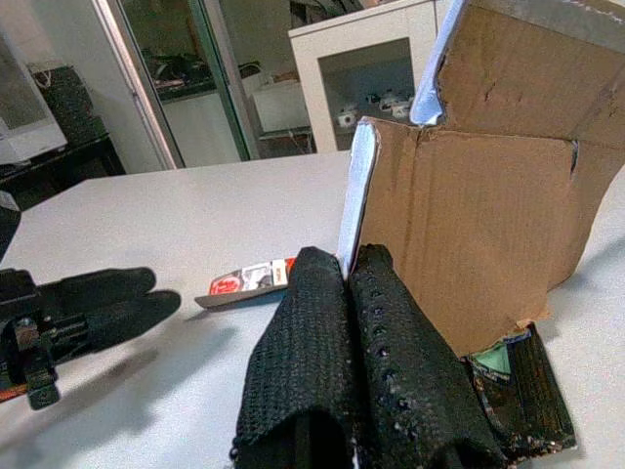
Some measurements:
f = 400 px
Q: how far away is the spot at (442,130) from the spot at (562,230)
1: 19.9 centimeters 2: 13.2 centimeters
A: 2
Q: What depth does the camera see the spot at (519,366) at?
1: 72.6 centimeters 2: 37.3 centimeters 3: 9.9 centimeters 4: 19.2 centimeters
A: 4
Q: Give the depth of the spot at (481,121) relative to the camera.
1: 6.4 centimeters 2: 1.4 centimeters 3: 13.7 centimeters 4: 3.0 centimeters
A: 3
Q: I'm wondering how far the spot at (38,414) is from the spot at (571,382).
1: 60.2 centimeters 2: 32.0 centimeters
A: 2
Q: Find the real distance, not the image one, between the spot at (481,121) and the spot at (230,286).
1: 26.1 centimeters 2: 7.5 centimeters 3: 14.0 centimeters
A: 1
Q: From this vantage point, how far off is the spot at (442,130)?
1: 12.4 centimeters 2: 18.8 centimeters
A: 1
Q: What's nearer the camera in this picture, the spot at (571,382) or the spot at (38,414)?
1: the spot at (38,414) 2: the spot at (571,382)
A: 2
